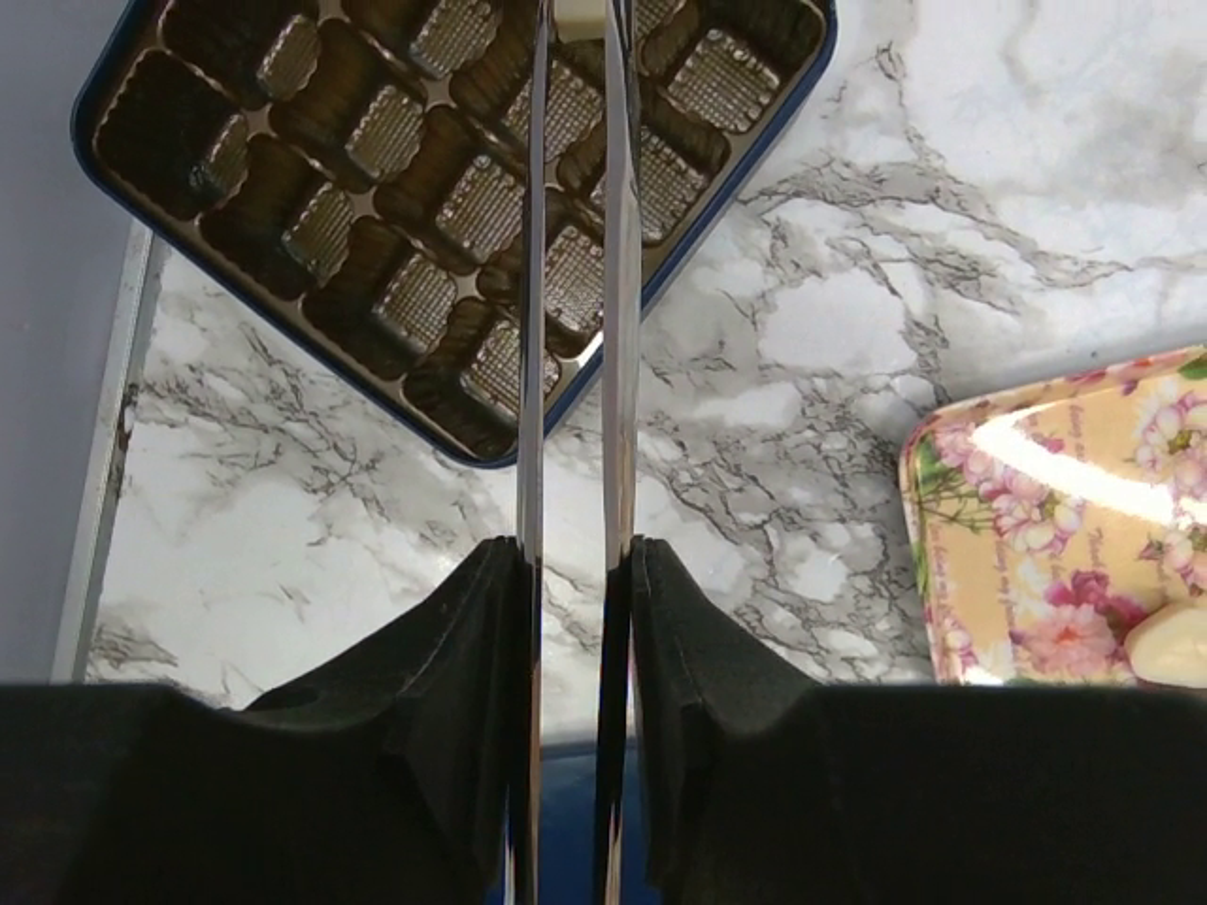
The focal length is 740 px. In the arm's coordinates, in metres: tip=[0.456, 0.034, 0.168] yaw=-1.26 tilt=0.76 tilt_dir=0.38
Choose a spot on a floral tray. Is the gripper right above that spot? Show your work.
Floral tray: at (1058, 494)
Where the gripper would land: (617, 464)
Error right in the picture ≈ 0.168 m
Error up in the picture ≈ -0.010 m
Picture right, in the arm's axes = (cos(yaw), sin(yaw)) = (cos(-1.26), sin(-1.26)) = (0.306, -0.952)
Picture up, in the arm's axes = (-sin(yaw), cos(yaw)) = (0.952, 0.306)
Move = error right × picture right + error up × picture up = 0.168 × (0.306, -0.952) + (-0.010) × (0.952, 0.306) = (0.042, -0.163) m
Target = tip + move = (0.456, 0.034) + (0.042, -0.163) = (0.498, -0.129) m
Distance to move = √(0.042² + (-0.163)²) = 0.168 m
Lined up (within 0.02 m)? 0.168 ≥ 0.02, so no
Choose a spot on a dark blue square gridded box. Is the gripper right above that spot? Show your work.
Dark blue square gridded box: at (325, 149)
Where the gripper would land: (617, 464)
Error right in the picture ≈ -0.102 m
Error up in the picture ≈ 0.115 m
Picture right, in the arm's axes = (cos(yaw), sin(yaw)) = (cos(-1.26), sin(-1.26)) = (0.306, -0.952)
Picture up, in the arm's axes = (-sin(yaw), cos(yaw)) = (0.952, 0.306)
Move = error right × picture right + error up × picture up = -0.102 × (0.306, -0.952) + 0.115 × (0.952, 0.306) = (0.078, 0.132) m
Target = tip + move = (0.456, 0.034) + (0.078, 0.132) = (0.534, 0.166) m
Distance to move = √(0.078² + 0.132²) = 0.153 m
Lined up (within 0.02 m)? 0.153 ≥ 0.02, so no
